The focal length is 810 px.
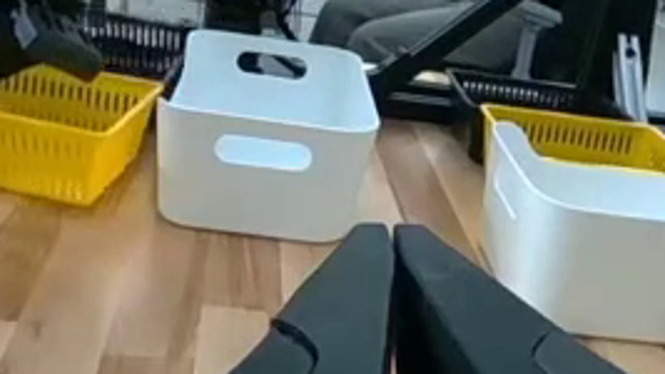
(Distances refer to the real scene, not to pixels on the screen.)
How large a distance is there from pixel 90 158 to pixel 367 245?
17.39 inches

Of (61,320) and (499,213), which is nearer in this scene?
(61,320)

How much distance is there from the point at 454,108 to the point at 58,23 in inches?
15.19

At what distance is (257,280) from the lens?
47.7cm

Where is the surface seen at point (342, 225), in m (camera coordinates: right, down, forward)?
(0.006, 0.024, 0.525)

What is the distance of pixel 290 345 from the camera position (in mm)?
71

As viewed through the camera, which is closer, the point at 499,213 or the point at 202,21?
the point at 499,213

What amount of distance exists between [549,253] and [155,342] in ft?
0.71

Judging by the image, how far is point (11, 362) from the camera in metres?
0.38

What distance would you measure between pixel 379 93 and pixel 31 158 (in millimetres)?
364

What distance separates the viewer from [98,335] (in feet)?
1.34

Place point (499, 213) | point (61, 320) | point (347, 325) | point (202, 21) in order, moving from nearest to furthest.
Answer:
1. point (347, 325)
2. point (61, 320)
3. point (499, 213)
4. point (202, 21)

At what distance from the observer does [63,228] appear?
0.49 meters

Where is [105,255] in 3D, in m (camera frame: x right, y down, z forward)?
(-0.132, 0.039, 0.473)

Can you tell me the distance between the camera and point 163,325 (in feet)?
1.38

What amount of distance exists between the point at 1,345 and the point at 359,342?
0.36m

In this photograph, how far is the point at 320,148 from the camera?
1.611 feet

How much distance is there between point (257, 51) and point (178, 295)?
268 millimetres

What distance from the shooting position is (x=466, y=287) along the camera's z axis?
8.4cm

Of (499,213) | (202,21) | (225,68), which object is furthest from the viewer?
(202,21)

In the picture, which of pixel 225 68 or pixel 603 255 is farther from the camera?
pixel 225 68

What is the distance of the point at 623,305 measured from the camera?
46.8cm

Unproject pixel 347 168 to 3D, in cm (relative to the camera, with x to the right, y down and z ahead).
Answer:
(0.9, -1.2, 49.9)
